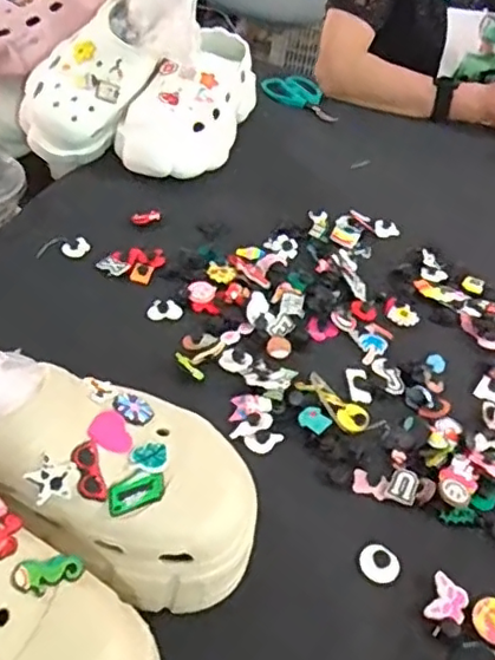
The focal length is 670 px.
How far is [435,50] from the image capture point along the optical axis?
39.10 inches

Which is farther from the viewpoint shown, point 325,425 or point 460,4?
point 460,4

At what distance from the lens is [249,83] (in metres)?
0.844

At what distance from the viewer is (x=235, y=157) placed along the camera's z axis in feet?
2.639

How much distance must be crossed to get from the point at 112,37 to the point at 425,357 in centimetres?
48.9

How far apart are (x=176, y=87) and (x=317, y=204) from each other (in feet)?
0.705

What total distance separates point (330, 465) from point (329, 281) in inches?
8.23

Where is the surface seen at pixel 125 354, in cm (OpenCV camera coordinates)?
(-10.5, 2.1, 57.8)

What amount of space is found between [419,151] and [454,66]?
0.216 meters

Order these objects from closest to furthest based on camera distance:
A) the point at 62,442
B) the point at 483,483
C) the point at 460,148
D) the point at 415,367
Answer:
the point at 62,442, the point at 483,483, the point at 415,367, the point at 460,148

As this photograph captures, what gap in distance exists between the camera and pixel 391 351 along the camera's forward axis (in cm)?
60.4

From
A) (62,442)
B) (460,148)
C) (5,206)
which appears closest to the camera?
(62,442)

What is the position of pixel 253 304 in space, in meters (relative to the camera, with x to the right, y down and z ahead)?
(0.005, -0.024, 0.607)

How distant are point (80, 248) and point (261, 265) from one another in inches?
7.06

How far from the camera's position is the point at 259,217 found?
0.727 m

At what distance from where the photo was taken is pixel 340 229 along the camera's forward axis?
28.50 inches

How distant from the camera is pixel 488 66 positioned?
101.5cm

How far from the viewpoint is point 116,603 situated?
34.9 cm

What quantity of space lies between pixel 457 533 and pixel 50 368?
0.300 metres

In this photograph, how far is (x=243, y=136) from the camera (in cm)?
84.6

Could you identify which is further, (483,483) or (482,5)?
(482,5)

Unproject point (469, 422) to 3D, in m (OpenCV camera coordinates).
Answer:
(0.184, 0.075, 0.567)

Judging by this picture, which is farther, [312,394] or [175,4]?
[175,4]
